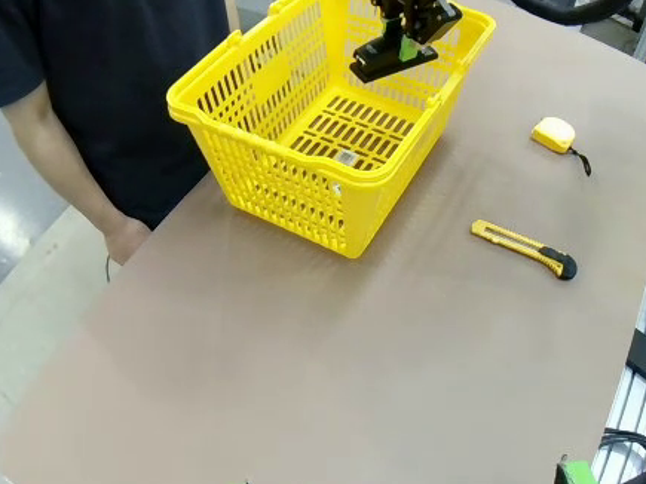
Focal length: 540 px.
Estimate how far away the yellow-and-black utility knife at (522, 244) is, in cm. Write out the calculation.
Physical span ≈ 14.2 cm
Edge pixels: (477, 221), (576, 272)
Span in pixels = √((576 - 477)² + (272 - 221)²) = 111 px
Depth = focal length · physical span / span in pixels = 540 · 14.2 / 111 = 69.1 cm
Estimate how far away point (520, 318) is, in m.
0.62
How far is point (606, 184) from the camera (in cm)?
73.6
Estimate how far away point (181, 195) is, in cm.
82.2
